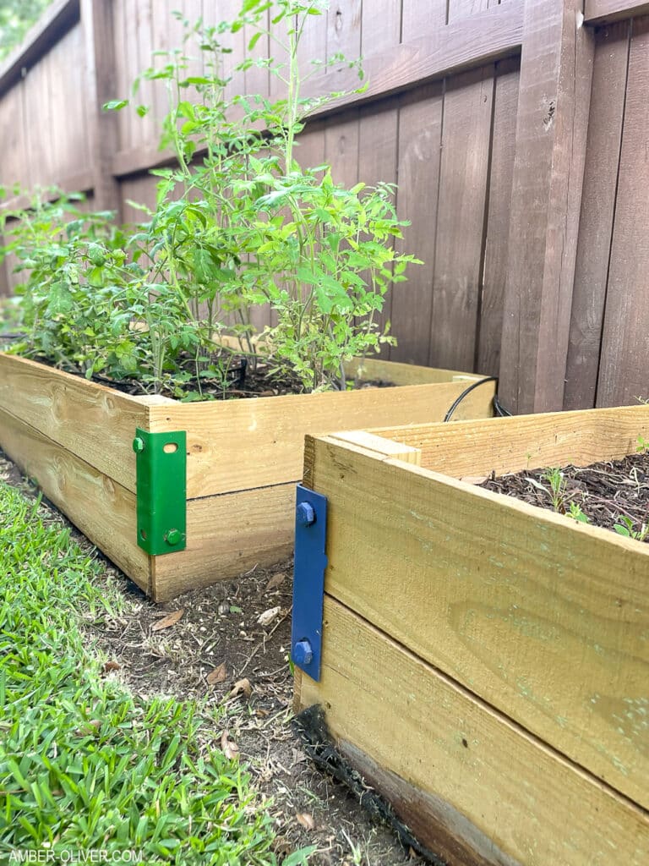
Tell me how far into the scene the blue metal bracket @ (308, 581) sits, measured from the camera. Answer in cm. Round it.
92 cm.
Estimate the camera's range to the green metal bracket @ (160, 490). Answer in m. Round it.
1.12 m.
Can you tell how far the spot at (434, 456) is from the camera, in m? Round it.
0.93 m.
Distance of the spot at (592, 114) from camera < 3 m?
Yes.
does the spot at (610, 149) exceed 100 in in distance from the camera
No.
